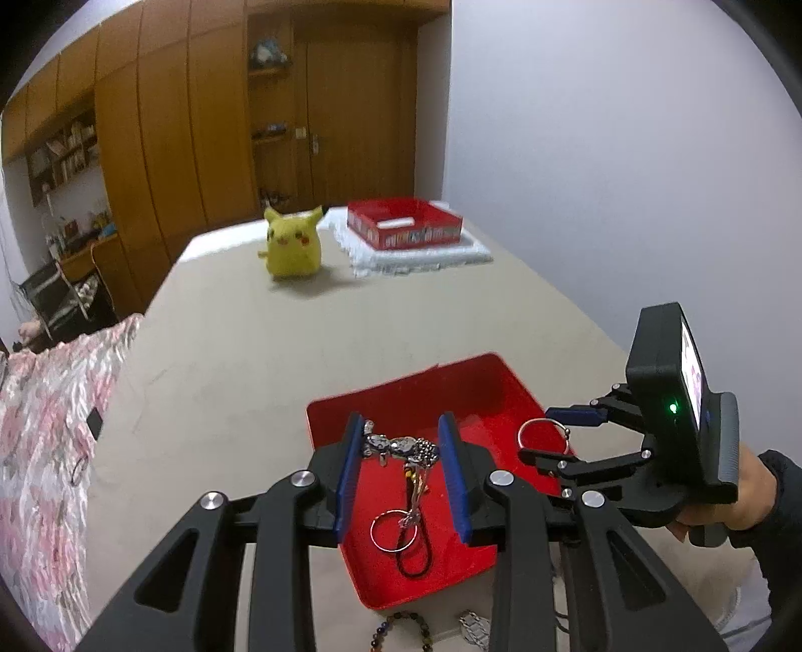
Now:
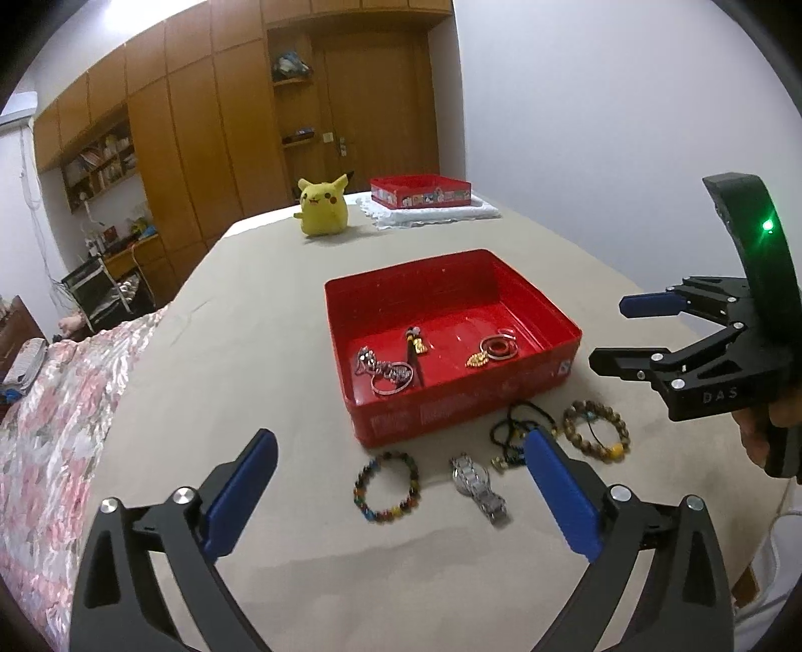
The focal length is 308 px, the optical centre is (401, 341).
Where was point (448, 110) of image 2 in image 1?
[431, 112]
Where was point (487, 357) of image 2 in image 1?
hidden
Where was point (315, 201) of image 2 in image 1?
[284, 241]
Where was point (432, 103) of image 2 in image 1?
[414, 102]
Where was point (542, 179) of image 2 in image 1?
[528, 200]
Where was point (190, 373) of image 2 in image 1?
[159, 488]
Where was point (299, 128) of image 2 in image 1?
[272, 123]
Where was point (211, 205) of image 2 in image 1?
[173, 205]
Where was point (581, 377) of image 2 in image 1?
hidden
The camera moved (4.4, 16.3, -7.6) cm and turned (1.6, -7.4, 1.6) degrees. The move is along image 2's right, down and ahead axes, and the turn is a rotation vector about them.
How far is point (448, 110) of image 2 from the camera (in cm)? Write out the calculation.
In image 1: (431, 112)
Lens distortion: too large to triangulate
Depth by eye ≈ 201.6 cm
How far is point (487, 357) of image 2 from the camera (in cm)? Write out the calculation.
In image 1: hidden, so can't triangulate
Depth by eye ≈ 36.2 cm
